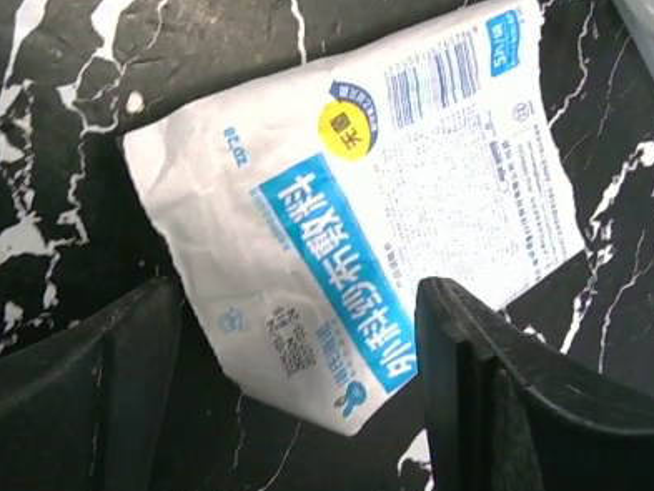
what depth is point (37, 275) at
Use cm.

14.4

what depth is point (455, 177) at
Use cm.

16.9

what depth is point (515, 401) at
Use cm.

7.7

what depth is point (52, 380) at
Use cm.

8.6

